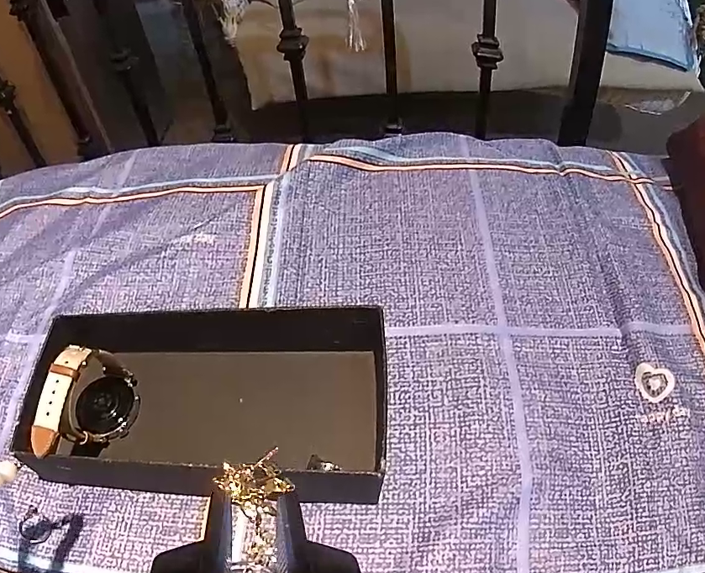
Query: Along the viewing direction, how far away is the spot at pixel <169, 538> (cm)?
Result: ~23.2 cm
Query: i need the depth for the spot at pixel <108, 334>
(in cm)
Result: ~29.4 cm
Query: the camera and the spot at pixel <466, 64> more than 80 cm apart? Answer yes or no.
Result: yes
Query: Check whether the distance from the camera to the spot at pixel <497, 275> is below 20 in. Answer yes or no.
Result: yes
